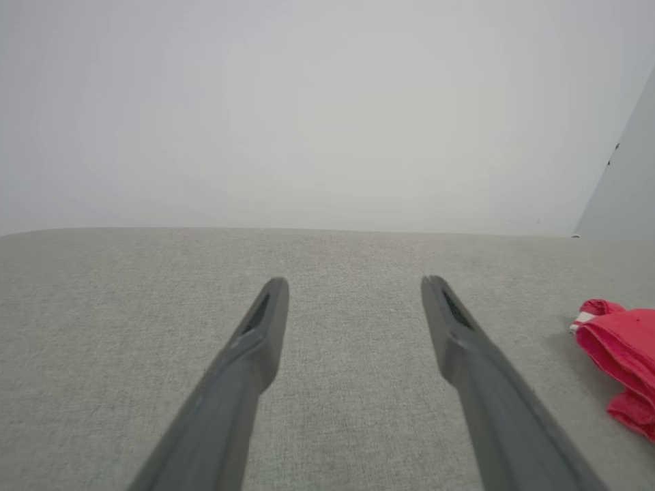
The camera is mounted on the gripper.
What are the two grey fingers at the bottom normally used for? They are used to grip and pick up objects.
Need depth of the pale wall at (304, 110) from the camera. The camera is separated from the pale wall at (304, 110) by 527 millimetres.
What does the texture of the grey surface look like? Finely speckled
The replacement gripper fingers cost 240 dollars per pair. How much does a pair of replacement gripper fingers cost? 240 dollars
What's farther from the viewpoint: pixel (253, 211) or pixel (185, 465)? Between pixel (253, 211) and pixel (185, 465), the greater distance from the camera belongs to pixel (253, 211).
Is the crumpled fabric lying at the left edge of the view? No, it's at the right edge.
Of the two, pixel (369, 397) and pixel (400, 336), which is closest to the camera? Comparing pixel (369, 397) with pixel (400, 336), the nearer to the camera is pixel (369, 397).
